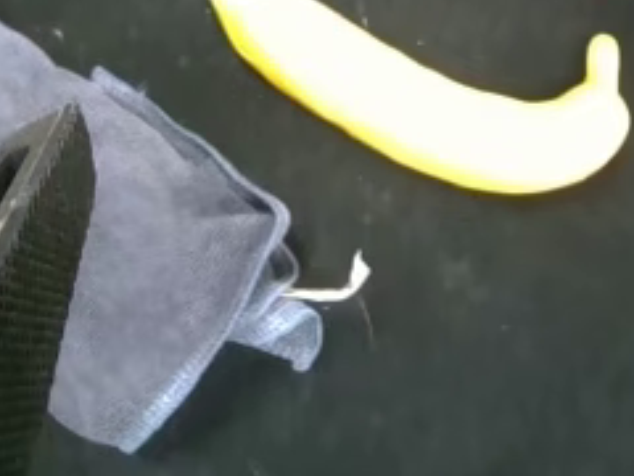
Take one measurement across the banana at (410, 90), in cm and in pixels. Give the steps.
Physical size ~ 15.7 cm
Edge pixels: (255, 66), (628, 126)
Apparent size = sqrt((628 - 255)**2 + (126 - 66)**2) = 378 px
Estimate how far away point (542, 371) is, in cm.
32.4
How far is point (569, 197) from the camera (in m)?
0.360
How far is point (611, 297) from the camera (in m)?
0.348
